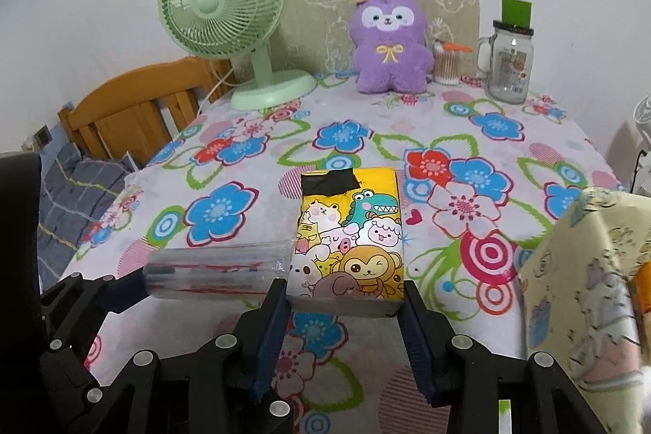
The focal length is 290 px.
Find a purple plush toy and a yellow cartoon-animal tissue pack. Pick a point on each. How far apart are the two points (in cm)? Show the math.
Purple plush toy: pixel (392, 56), depth ≈ 40.3 cm
Yellow cartoon-animal tissue pack: pixel (346, 269), depth ≈ 11.4 cm
Gap across the image ≈ 28.9 cm
Depth gap = 40.3 − 11.4 = 28.9 cm
Total distance = √(gap across the image² + depth gap²) = √(28.9² + 28.9²) = 40.9 cm
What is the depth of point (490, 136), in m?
0.323
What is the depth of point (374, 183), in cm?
14.1
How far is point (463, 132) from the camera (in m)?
0.334
